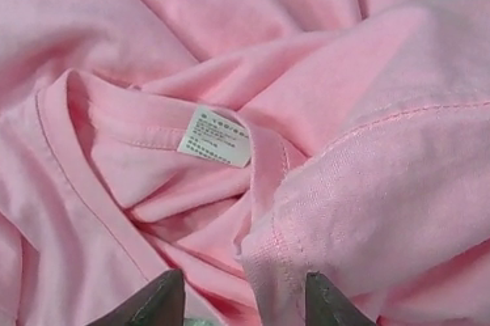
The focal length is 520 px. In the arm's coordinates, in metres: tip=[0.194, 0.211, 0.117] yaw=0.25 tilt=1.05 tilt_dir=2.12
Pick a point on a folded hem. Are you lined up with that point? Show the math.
Folded hem: pixel (277, 255)
Spot straight below the gripper: (260, 284)
Gap right in the picture ≈ 0.006 m
Gap up in the picture ≈ 0.009 m
Picture right, in the arm's axes = (cos(yaw), sin(yaw)) = (cos(0.25), sin(0.25)) = (0.969, 0.247)
Picture up, in the arm's axes = (-sin(yaw), cos(yaw)) = (-0.247, 0.969)
Move = gap right * picture right + gap up * picture up = 0.006 * (0.969, 0.247) + 0.009 * (-0.247, 0.969) = (0.004, 0.010) m
Goal = tip + move = (0.194, 0.211) + (0.004, 0.010) = (0.198, 0.221) m
Length of the move = sqrt(0.004^2 + 0.010^2) = 0.011 m
Lined up (within 0.02 m)? 0.011 < 0.02, so yes
